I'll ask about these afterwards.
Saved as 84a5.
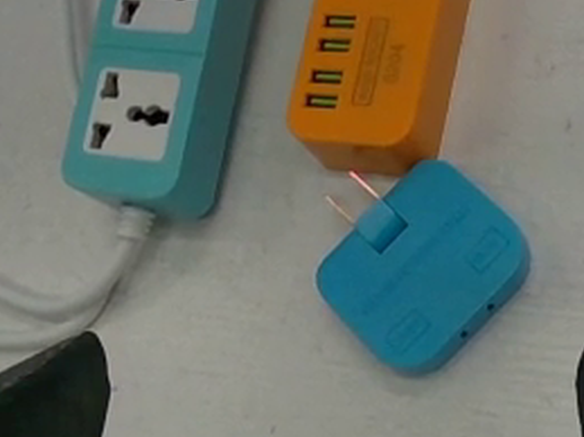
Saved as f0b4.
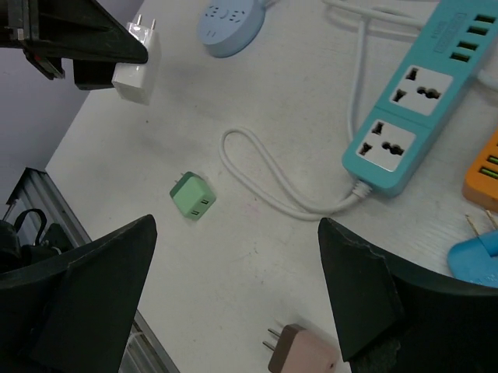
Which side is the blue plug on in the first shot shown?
right

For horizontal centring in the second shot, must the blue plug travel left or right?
left

